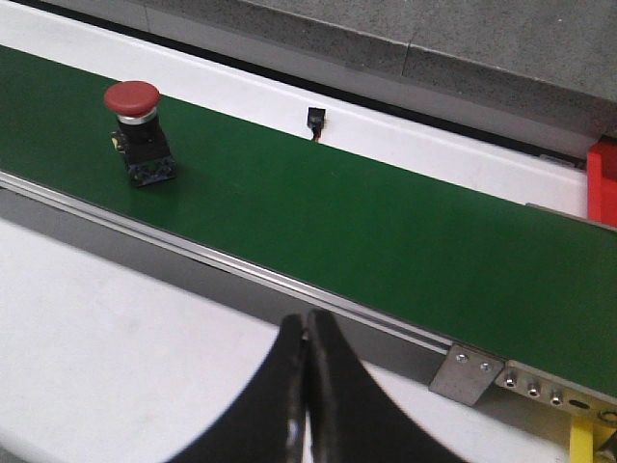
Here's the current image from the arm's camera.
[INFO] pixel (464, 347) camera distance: 12.0 inches
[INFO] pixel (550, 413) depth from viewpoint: 13.8 inches
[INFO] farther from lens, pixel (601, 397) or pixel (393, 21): pixel (393, 21)
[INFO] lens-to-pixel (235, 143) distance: 16.7 inches
